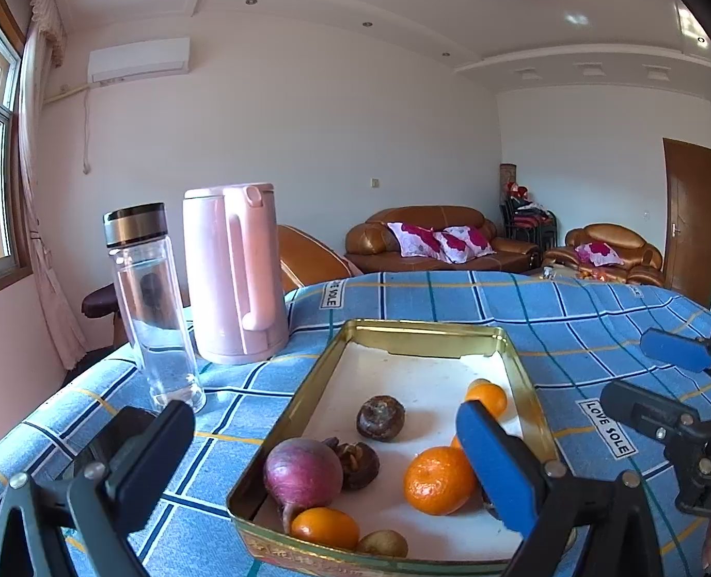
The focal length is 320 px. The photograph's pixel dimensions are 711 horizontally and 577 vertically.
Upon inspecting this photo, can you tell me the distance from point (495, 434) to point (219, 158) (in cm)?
254.5

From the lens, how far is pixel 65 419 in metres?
0.199

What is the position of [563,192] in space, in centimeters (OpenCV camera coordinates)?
(288.7, -136.2, 352.4)

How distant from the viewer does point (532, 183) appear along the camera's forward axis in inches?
153.67

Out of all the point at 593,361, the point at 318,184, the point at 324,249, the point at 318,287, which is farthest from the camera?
the point at 318,184

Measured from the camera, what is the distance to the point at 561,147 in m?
3.378

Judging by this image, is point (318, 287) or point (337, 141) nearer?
point (318, 287)

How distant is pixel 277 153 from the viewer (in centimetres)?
239.0

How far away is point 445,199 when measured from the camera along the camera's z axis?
3590mm

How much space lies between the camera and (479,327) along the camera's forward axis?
1.160ft

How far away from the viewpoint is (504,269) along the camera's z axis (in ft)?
9.098

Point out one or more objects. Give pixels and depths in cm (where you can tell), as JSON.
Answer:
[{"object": "gold tin tray", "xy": [426, 328], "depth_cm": 37.1}, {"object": "small tan fruit", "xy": [383, 543], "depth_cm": 12.7}, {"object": "clear glass bottle", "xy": [153, 311]}, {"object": "purple-red round root", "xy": [302, 474], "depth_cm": 15.5}, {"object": "pink kettle", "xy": [235, 270], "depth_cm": 34.1}]

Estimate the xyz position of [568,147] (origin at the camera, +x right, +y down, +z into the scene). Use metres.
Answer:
(2.951, -1.975, 3.287)

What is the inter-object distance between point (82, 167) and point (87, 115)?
417mm

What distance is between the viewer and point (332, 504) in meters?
0.178

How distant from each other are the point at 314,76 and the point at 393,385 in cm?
294.3

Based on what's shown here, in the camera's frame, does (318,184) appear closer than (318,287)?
No

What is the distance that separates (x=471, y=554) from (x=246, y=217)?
1.107 ft
